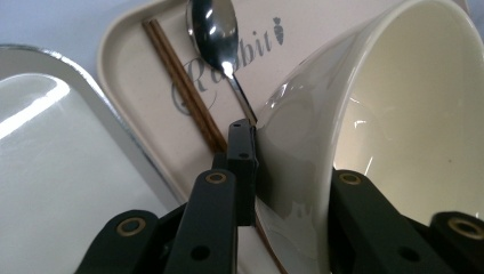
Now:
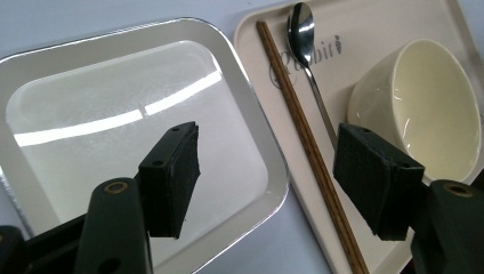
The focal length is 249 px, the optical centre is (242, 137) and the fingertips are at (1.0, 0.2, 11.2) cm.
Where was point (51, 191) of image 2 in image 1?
out of view
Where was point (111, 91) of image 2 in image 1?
out of view
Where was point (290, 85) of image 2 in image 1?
[204, 108]
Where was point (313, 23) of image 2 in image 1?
[233, 8]
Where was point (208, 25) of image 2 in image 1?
[40, 50]
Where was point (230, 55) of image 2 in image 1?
[88, 86]
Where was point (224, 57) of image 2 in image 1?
[85, 89]
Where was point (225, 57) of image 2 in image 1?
[86, 89]
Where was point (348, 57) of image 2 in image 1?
[294, 47]
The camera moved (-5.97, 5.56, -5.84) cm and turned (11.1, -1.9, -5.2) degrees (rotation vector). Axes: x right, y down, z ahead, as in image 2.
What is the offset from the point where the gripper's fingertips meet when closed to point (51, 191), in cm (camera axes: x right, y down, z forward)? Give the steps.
In image 1: out of view, so can't triangulate
Depth by eye: about 14.0 cm
Right of the camera = (x - centre x) * depth / focal length = (51 - 242) * 14.0 / 249 = -10.7 cm
Down from the camera = (y - centre y) * depth / focal length = (191 - 137) * 14.0 / 249 = 3.0 cm
From the fingertips = (right, down, depth) - fingertips = (-10.7, 3.0, 14.0) - (1.0, 0.2, 11.2) = (-11.7, 2.8, 2.8) cm
Would closing now pinch that exact spot? no
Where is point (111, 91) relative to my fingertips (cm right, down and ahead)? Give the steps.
In image 1: out of view, so can't triangulate
Depth by eye: about 16.0 cm
Right of the camera = (x - centre x) * depth / focal length = (111 - 242) * 16.0 / 249 = -8.4 cm
Down from the camera = (y - centre y) * depth / focal length = (91 - 137) * 16.0 / 249 = -3.0 cm
From the fingertips = (right, down, depth) - fingertips = (-8.4, -3.0, 16.0) - (1.0, 0.2, 11.2) = (-9.4, -3.2, 4.8) cm
Would closing now pinch that exact spot? no
